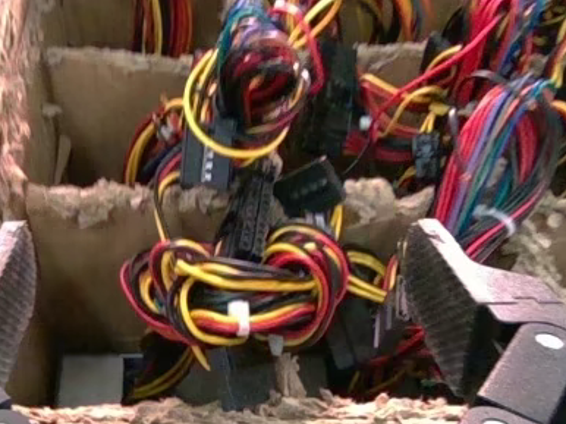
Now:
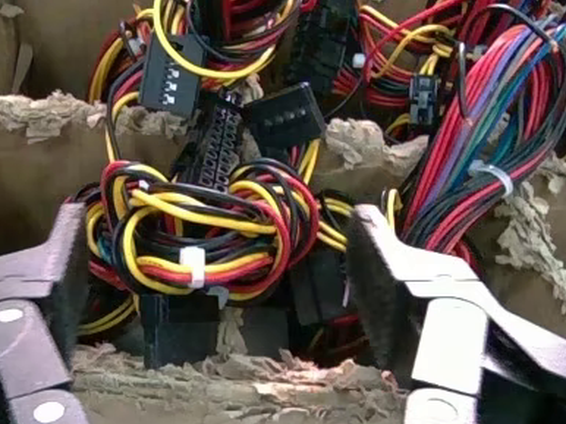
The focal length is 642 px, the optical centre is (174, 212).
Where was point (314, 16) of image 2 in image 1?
[320, 89]
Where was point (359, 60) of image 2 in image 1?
[366, 123]
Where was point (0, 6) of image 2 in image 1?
[42, 107]
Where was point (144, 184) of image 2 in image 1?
[189, 256]
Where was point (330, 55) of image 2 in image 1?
[338, 121]
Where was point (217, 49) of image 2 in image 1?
[242, 132]
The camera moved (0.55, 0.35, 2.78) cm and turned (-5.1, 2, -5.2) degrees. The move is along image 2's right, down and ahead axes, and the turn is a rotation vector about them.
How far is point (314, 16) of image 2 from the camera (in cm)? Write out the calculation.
Same point in image 1: (320, 89)
Lens distortion: small
Corrected for the turn = (320, 89) rotated by (5.1, -2, 5.2) degrees = (313, 43)
Parallax in y = 43 - 16 = 27 px
Pixels from centre = 43 - 212 = -169 px
Depth = (focal length * move down - pixels from centre * move ahead) / parallax = (642 * 0.35 - (-169) * 2.78) / 27 = (224.7 - (-469.82)) / 27 = 694.52 / 27 = 25.7 cm
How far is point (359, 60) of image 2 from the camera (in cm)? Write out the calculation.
Same point in image 1: (366, 123)
Lens distortion: small
Corrected for the turn = (366, 123) rotated by (5.1, -2, 5.2) degrees = (354, 82)
Parallax in y = 82 - 60 = 22 px
Pixels from centre = 82 - 212 = -130 px
Depth = (focal length * move down - pixels from centre * move ahead) / parallax = (642 * 0.35 - (-130) * 2.78) / 22 = (224.7 - (-361.4)) / 22 = 586.1 / 22 = 26.6 cm
